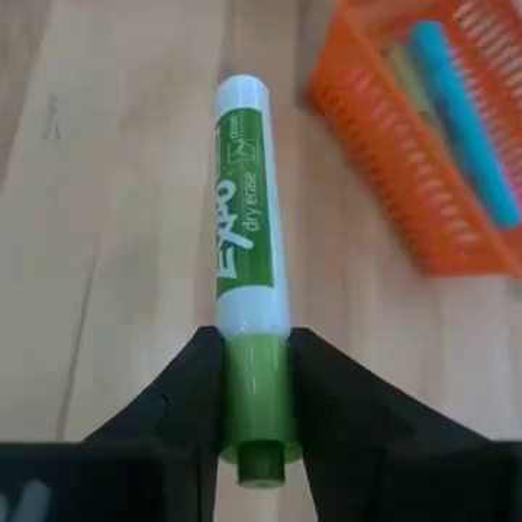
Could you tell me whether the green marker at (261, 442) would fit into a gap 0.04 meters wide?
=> yes
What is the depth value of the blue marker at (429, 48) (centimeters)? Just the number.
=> 24.7
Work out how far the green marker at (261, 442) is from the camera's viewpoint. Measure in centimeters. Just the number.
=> 8.8
